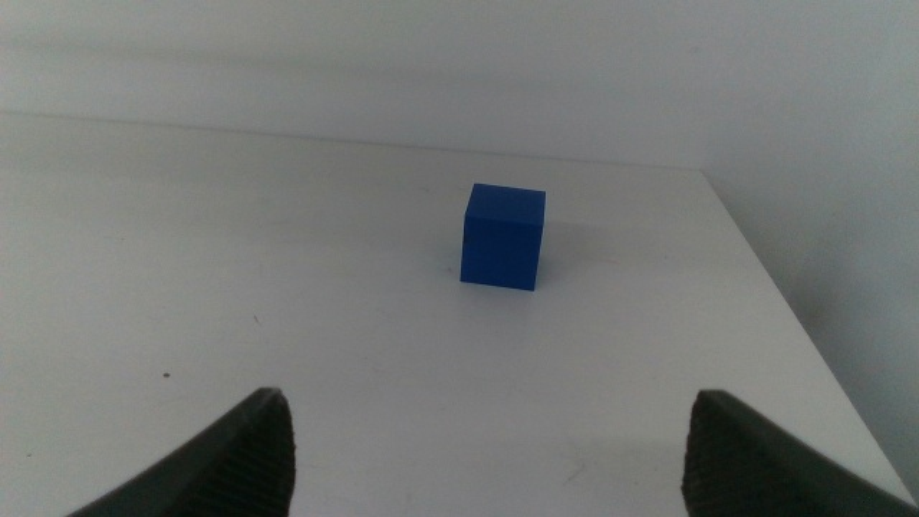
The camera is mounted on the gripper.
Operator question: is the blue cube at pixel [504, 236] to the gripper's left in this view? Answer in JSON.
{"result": false}

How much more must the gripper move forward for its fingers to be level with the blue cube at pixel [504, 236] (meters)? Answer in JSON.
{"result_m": 0.300}

